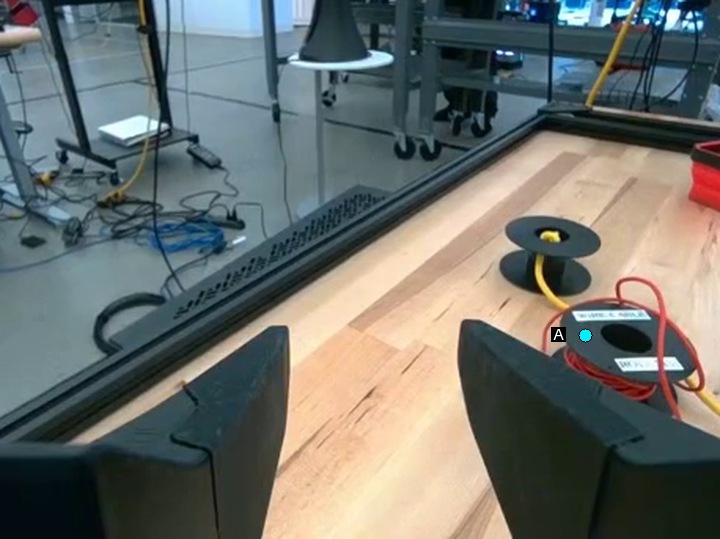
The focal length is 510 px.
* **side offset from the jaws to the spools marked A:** Right 13.3 cm
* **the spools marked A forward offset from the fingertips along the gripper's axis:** 15.5 cm
